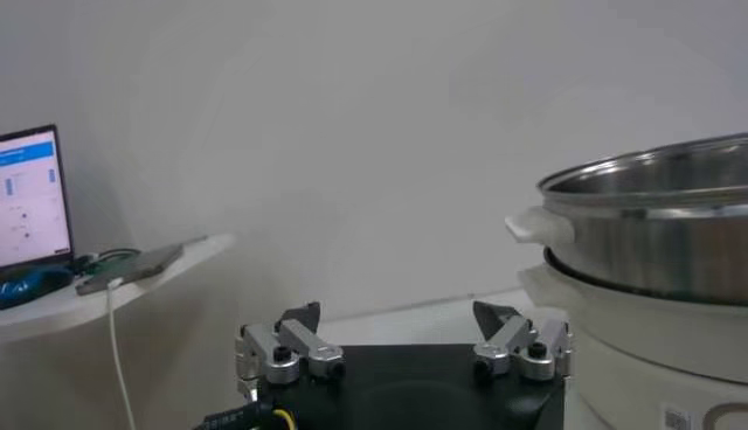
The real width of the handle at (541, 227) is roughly 0.055m.
